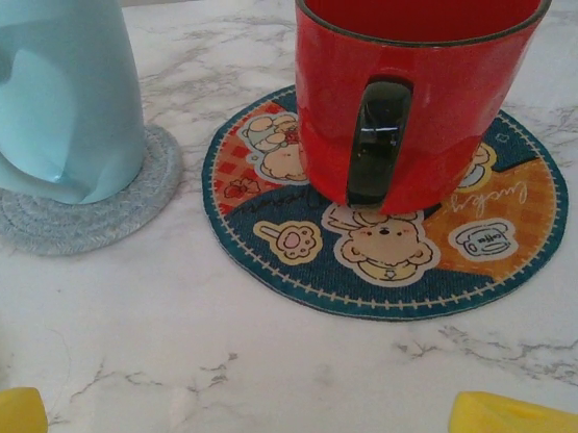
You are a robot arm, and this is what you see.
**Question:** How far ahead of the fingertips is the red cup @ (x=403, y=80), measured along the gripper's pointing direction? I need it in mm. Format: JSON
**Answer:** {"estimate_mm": 69}

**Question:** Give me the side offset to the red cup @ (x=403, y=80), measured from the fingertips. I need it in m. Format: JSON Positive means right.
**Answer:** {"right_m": 0.048}

